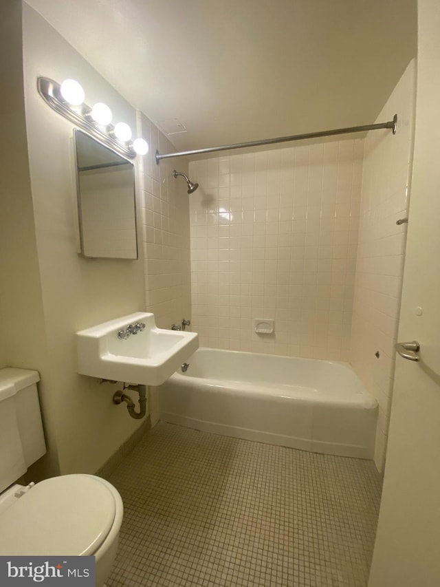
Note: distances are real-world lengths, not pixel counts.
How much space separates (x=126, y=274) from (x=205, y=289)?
101cm

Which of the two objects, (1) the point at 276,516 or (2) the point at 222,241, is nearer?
(1) the point at 276,516

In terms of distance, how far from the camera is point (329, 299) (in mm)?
2004

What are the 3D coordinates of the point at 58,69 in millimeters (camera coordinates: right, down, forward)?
(-702, -972, 965)

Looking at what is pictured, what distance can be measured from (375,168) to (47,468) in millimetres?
2629

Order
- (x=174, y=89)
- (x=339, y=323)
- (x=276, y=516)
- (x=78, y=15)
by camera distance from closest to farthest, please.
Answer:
(x=78, y=15) → (x=276, y=516) → (x=174, y=89) → (x=339, y=323)

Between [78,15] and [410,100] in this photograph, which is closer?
[78,15]

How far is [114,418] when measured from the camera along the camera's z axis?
4.44ft

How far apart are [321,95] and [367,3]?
492 mm

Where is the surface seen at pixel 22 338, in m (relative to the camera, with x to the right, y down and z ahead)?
(-0.87, 0.20, 0.98)

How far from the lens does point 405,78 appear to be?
116 centimetres

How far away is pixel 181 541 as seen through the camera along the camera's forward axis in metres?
0.98

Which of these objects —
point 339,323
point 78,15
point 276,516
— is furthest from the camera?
point 339,323

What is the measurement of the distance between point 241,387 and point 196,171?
2.01 metres

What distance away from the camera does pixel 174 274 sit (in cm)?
200

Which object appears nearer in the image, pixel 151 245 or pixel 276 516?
pixel 276 516

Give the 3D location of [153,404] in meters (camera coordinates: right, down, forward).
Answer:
(-0.51, 0.85, 1.72)

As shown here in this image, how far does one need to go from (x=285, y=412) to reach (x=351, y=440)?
0.44 metres

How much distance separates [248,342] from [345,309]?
0.94 m

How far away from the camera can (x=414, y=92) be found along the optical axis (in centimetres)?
108

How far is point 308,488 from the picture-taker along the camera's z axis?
47.9 inches

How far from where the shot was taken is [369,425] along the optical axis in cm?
140

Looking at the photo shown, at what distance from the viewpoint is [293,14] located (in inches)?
35.6
